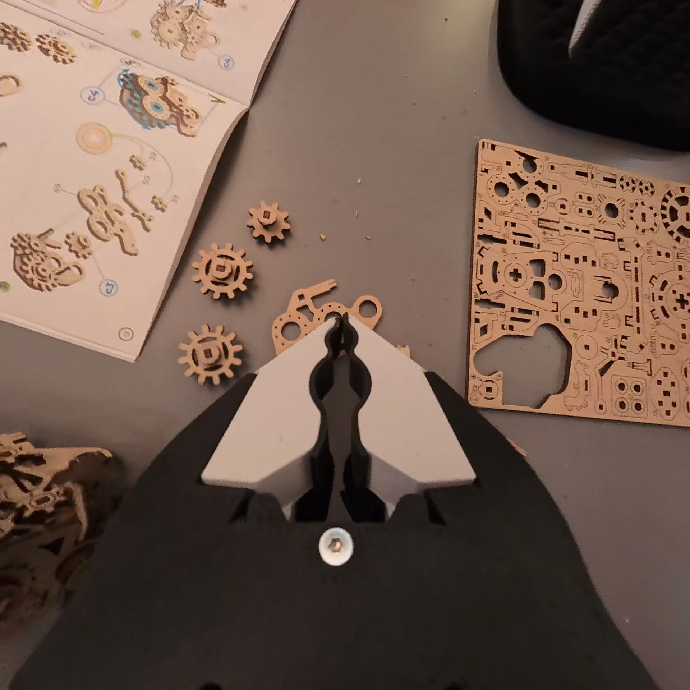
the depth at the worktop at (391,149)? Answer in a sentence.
The depth is 6.9 in.
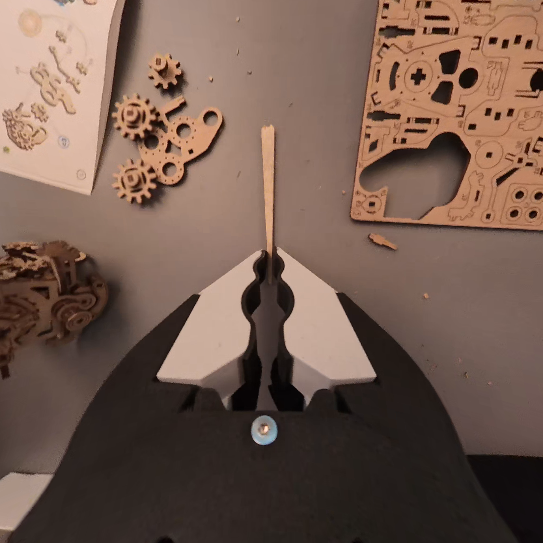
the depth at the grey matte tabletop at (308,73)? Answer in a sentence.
The depth is 5.9 in.
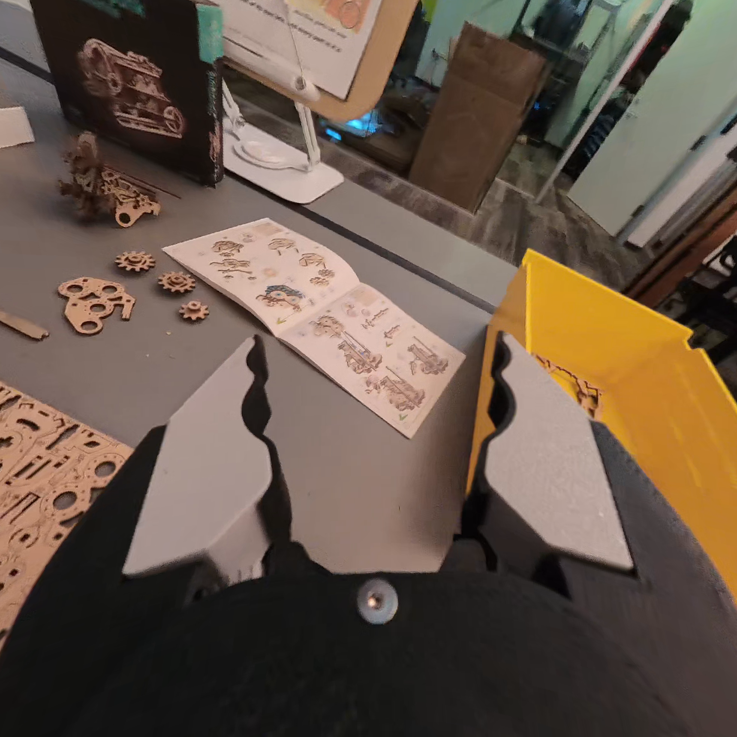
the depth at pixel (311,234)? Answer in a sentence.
The depth is 17.7 in.
